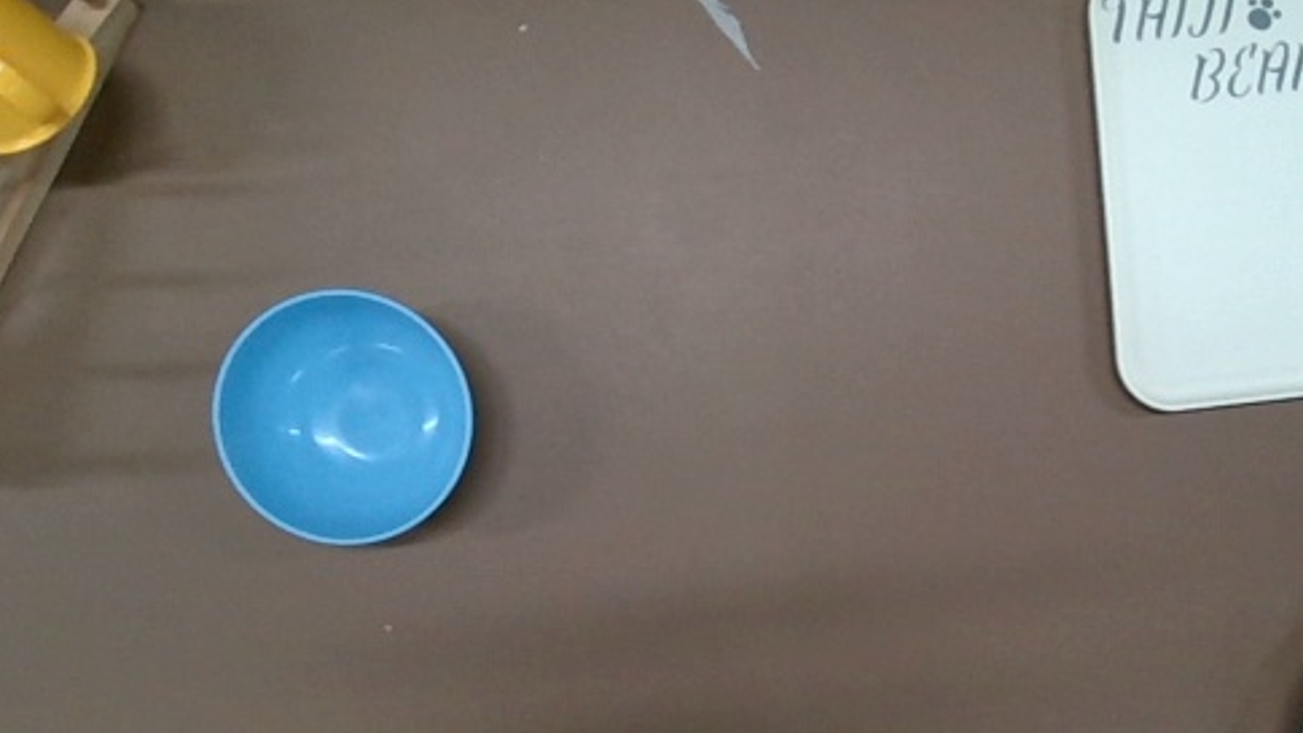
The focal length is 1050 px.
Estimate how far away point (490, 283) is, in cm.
59.2
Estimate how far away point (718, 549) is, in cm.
61.0
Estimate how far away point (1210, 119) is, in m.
0.605
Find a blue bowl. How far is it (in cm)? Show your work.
Pixel: (342, 396)
Endpoints: (251, 325), (436, 509)
Span in pixels = √((436 - 251)² + (509 - 325)²) = 261 px
Physical span ≈ 13.4 cm
Depth = focal length × physical span / span in pixels = 1050 × 13.4 / 261 = 53.9 cm
